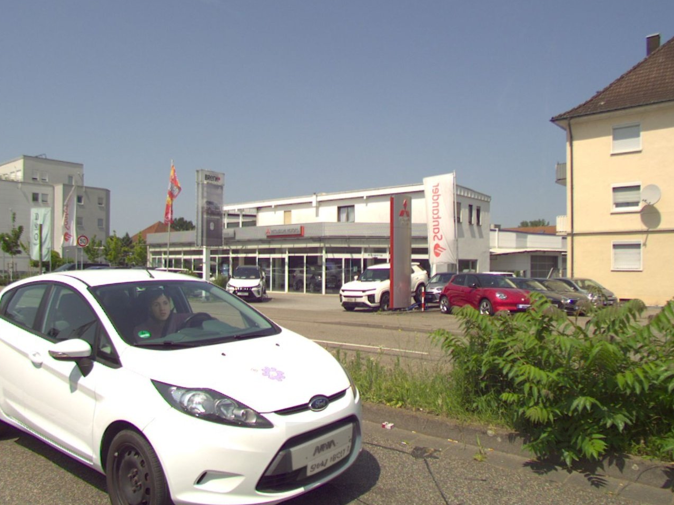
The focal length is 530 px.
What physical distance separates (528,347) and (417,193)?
22.9 m

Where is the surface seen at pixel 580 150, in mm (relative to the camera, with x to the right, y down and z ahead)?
(12458, -5127, 28184)

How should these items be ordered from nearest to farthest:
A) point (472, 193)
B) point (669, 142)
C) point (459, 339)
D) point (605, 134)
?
point (459, 339) < point (669, 142) < point (605, 134) < point (472, 193)

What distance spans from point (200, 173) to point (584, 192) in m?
19.6

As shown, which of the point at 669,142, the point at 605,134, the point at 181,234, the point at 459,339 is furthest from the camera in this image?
the point at 181,234

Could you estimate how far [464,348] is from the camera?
37.3 ft

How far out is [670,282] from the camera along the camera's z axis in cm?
2569

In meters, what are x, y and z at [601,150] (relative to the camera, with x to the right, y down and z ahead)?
(13.23, -5.02, 27.60)

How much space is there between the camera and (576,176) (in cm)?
2826

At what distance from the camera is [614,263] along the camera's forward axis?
27.2 meters

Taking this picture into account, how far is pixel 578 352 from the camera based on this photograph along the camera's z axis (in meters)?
11.0

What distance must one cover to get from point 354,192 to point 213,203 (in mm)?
12588

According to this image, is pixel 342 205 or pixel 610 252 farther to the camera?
pixel 342 205

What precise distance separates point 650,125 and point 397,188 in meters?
13.7

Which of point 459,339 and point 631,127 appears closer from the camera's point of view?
point 459,339

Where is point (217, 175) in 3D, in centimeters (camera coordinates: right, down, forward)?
(-618, -386, 2665)

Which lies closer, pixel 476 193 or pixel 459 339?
pixel 459 339

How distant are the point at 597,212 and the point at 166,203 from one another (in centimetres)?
2199

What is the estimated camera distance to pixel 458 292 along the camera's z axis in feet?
63.9

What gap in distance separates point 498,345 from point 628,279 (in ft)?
59.5

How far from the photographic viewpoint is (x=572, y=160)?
2833 cm

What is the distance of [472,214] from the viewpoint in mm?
37067

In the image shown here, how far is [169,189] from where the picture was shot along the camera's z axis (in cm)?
2679
